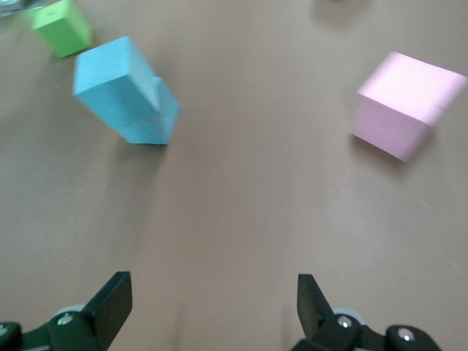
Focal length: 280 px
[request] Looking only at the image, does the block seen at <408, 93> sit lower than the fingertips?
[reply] No.
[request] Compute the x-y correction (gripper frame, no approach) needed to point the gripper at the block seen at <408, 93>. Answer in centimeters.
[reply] The sideways and vertical offset from the gripper's axis to the block seen at <408, 93> is 16.5 centimeters right and 12.3 centimeters up.
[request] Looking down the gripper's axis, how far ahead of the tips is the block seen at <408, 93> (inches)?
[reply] The approach depth from the fingertips to the block seen at <408, 93> is about 3.9 inches.
